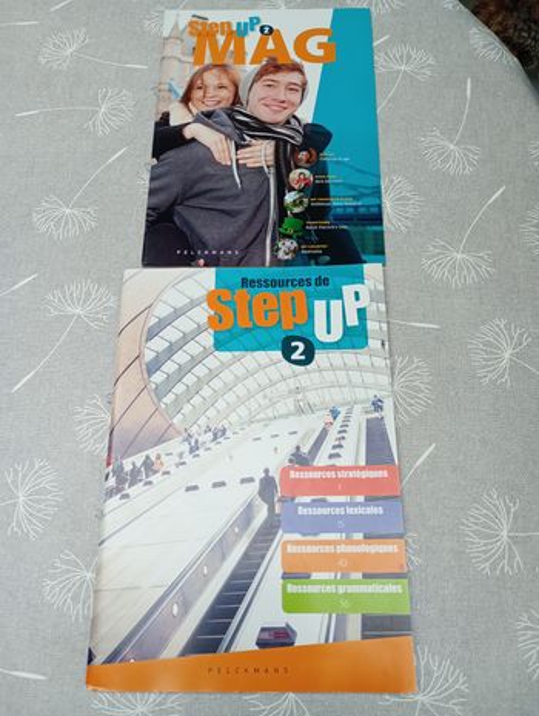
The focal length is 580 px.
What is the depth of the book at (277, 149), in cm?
53.4
